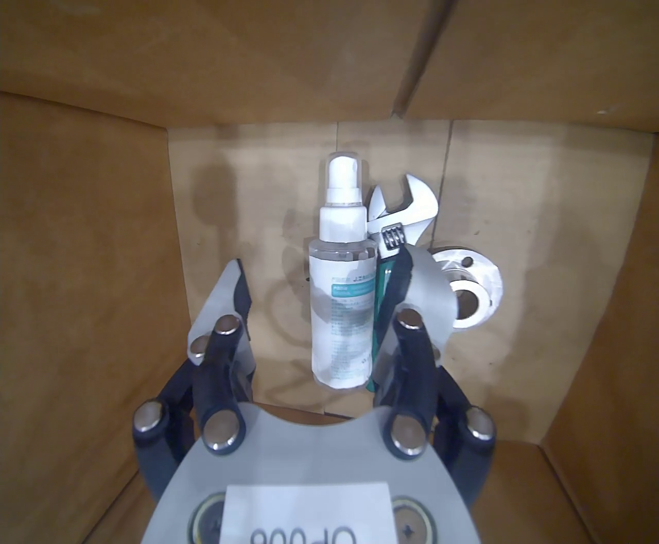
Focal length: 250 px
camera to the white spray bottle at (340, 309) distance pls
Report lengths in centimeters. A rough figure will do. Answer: Somewhere near 13 centimeters.
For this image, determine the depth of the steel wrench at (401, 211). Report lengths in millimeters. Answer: Roughly 141 millimeters from the viewpoint.
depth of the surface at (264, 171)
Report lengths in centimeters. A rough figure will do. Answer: 16 centimeters.
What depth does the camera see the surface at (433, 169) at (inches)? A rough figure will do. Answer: Looks like 6 inches.
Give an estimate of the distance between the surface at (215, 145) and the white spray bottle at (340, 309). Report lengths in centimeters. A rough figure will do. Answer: Best guess: 13 centimeters.
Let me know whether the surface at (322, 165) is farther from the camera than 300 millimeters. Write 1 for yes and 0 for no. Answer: 0
